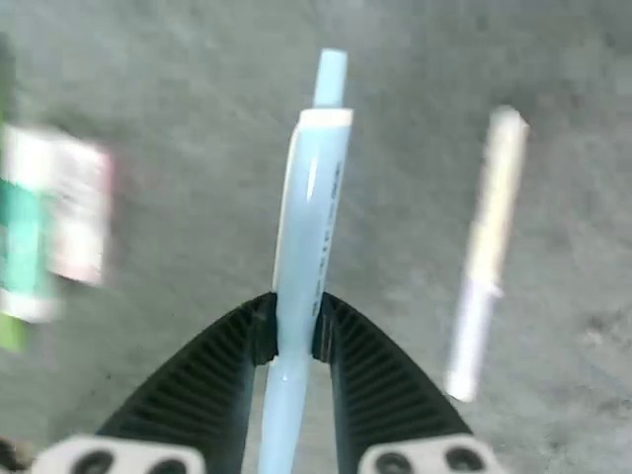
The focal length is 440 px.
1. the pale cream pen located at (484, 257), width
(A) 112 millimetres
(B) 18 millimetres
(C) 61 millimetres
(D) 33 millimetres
(B) 18 millimetres
